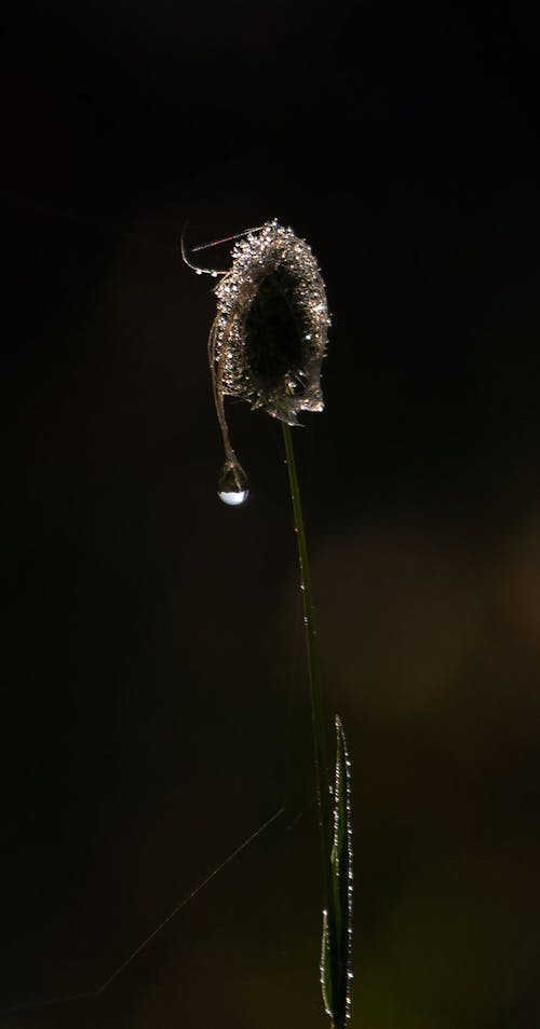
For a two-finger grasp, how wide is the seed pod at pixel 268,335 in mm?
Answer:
11 mm
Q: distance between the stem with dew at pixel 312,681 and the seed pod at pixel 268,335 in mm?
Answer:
~36 mm
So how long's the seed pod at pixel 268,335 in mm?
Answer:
27 mm end to end.
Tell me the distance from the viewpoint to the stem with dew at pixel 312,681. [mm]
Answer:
Around 96 mm.
